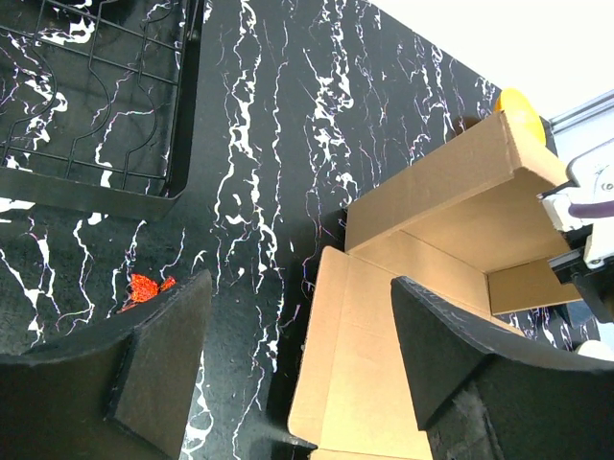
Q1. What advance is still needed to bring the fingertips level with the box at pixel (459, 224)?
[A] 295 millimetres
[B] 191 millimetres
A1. B

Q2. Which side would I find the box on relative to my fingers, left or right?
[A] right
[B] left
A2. A

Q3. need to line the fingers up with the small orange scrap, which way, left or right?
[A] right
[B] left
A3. B

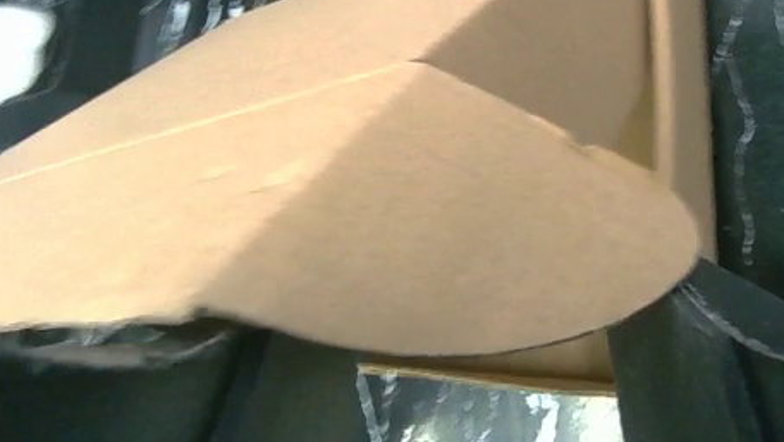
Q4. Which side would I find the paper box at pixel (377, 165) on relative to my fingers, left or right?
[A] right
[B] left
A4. B

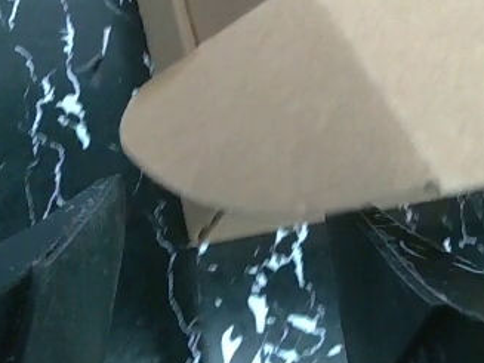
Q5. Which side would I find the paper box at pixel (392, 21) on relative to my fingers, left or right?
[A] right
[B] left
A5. A

